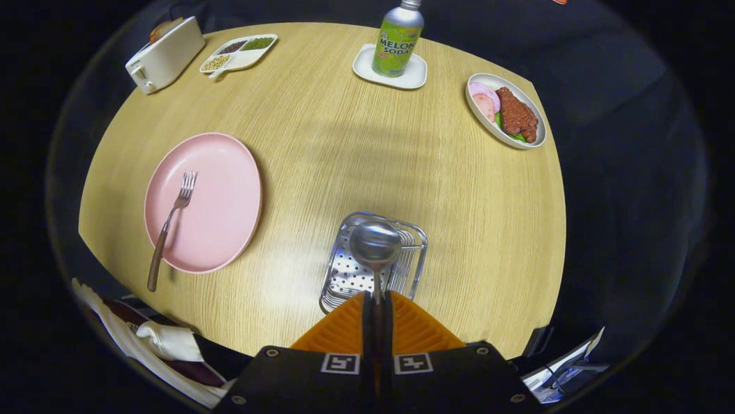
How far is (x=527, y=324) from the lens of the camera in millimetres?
256

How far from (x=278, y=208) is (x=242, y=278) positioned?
114 millimetres

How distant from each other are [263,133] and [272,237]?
0.174 meters

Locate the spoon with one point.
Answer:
(376, 249)

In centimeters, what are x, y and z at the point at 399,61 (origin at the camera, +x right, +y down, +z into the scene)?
(4.9, -27.1, 29.5)

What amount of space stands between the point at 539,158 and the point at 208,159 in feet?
1.916

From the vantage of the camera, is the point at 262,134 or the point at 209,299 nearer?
the point at 209,299

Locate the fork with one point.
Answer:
[157,260]

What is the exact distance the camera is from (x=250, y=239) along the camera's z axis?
0.839 ft

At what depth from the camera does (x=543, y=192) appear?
33.2cm

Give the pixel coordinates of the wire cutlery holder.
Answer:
(407,269)

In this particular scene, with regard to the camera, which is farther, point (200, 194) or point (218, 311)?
point (200, 194)

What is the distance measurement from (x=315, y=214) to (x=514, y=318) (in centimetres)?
34.9

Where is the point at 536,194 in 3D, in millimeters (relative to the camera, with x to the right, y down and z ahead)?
(302, -25, 328)

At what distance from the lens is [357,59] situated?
1.123 ft

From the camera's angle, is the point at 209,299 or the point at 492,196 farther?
the point at 492,196

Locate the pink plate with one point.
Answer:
[219,207]

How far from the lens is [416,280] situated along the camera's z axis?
0.264m

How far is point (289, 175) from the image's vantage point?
28.6cm

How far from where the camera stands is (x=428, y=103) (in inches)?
13.59

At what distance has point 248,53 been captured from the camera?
30.8 cm
